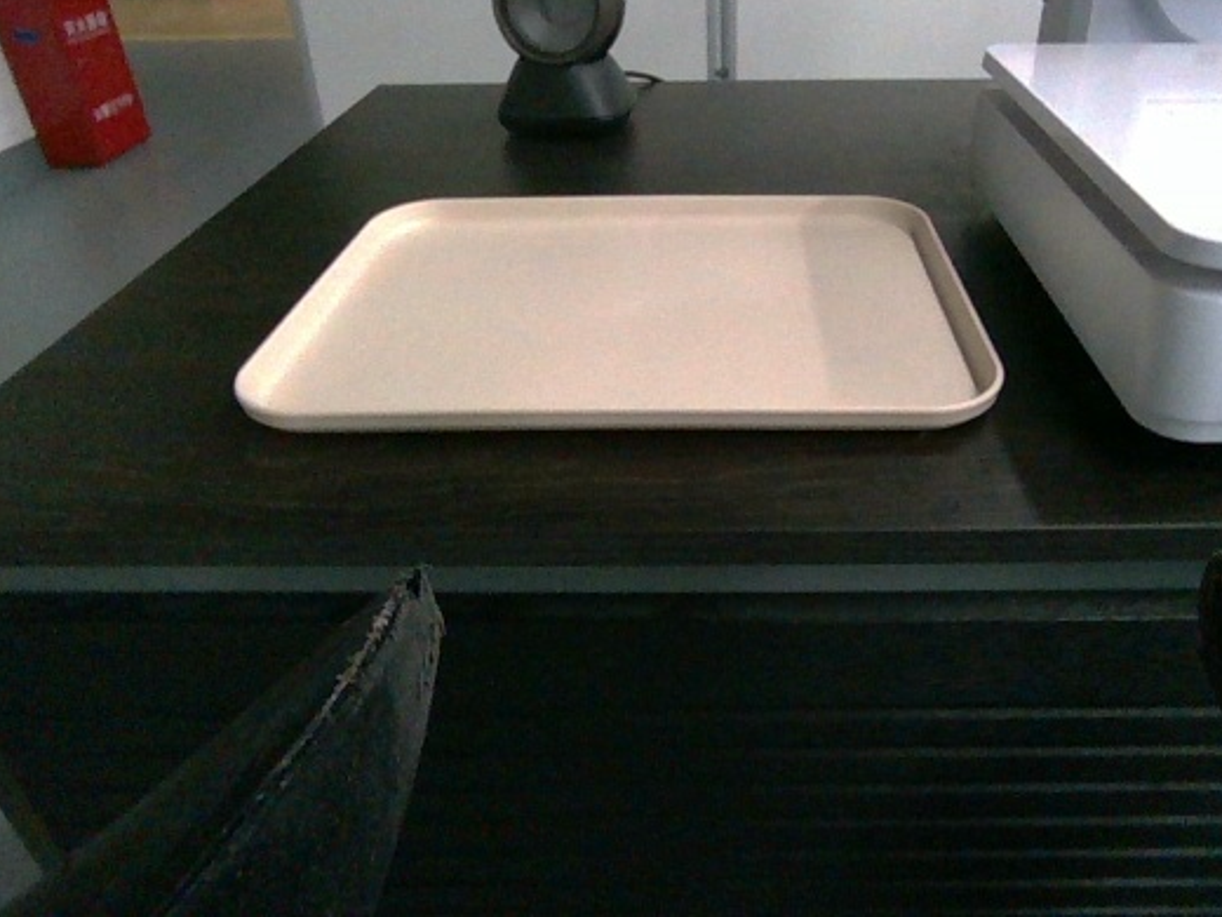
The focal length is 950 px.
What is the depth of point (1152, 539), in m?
0.32
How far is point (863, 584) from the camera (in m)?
0.33
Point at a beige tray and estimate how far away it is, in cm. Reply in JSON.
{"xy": [638, 311], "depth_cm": 44.7}
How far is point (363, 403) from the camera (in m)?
0.38
